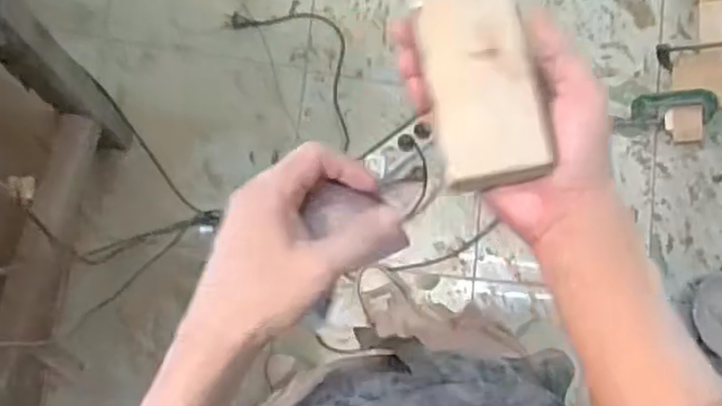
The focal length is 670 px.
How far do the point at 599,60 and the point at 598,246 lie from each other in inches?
48.20

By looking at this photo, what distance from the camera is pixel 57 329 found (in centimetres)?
124.4

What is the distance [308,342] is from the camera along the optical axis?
1332mm

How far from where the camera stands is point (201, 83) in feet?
4.649

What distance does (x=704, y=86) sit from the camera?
1.388 metres

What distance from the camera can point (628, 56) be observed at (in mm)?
1478

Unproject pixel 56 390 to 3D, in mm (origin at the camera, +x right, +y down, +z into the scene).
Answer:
(-548, 343, 1256)

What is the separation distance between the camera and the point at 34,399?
1.243m

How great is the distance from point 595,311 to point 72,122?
99.1 centimetres

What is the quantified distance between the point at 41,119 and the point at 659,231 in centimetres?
121.6

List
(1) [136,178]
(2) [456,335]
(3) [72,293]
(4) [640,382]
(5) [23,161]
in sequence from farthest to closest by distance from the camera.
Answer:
(1) [136,178], (3) [72,293], (5) [23,161], (2) [456,335], (4) [640,382]

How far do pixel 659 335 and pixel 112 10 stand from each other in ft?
4.322

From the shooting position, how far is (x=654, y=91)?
140.1 centimetres

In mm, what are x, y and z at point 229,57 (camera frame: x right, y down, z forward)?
(-263, -295, 1431)

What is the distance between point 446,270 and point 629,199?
1.472 feet

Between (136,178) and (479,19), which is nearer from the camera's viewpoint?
(479,19)

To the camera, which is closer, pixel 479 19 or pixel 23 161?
pixel 479 19

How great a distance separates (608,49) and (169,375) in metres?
1.360

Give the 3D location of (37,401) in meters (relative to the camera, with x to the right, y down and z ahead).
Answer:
(-0.577, 0.360, 1.247)

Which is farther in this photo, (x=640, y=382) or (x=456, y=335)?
(x=456, y=335)

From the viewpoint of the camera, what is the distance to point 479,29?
0.387 metres

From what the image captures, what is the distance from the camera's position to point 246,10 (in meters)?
1.441

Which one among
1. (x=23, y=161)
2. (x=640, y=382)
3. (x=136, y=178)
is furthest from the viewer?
(x=136, y=178)
